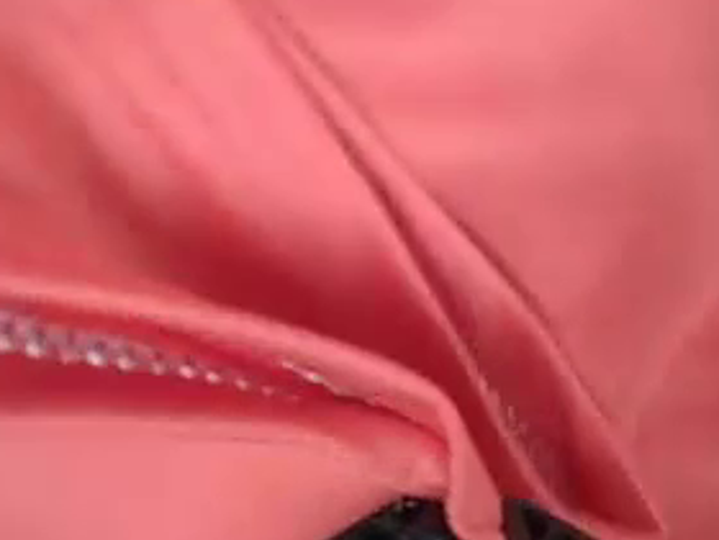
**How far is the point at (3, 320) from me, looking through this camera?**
13.3 cm

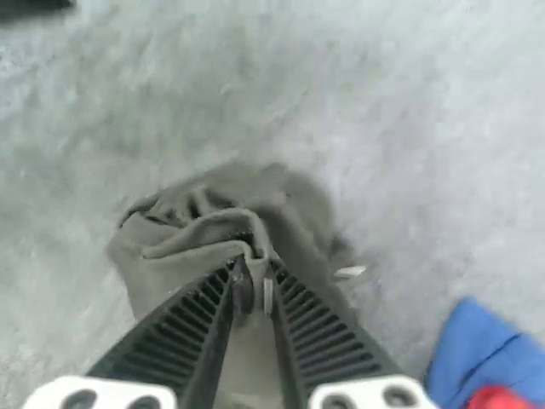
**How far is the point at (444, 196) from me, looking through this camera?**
26.9 cm

